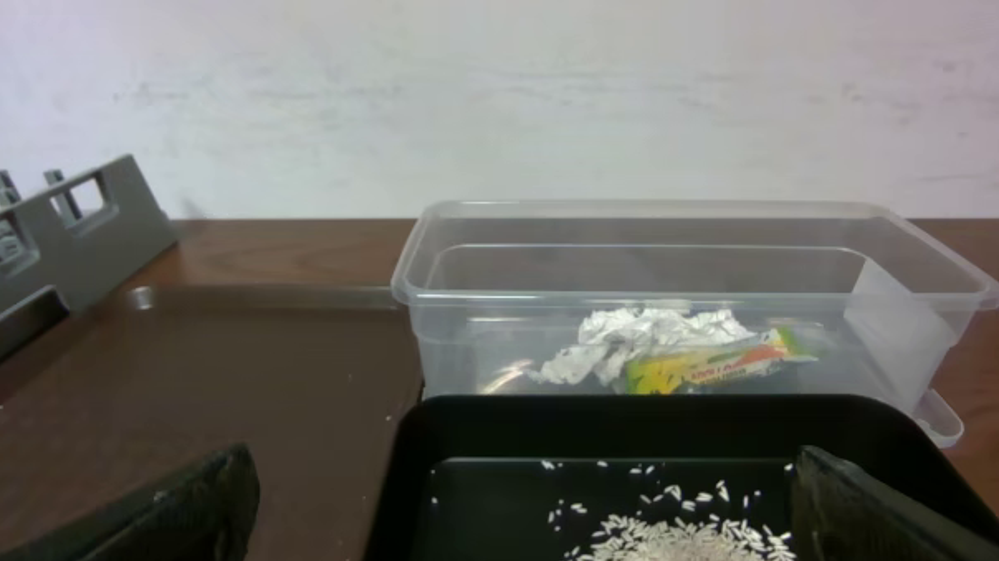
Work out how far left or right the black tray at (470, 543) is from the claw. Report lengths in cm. For the black tray at (470, 543): 2.2 centimeters to the left.
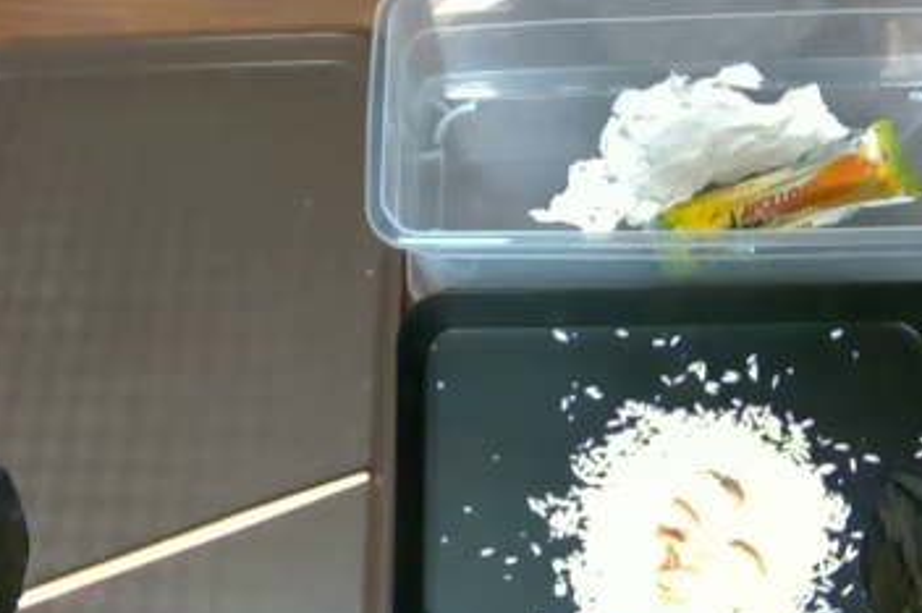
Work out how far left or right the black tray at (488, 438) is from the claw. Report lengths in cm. For the black tray at (488, 438): 2.6 centimeters to the right.
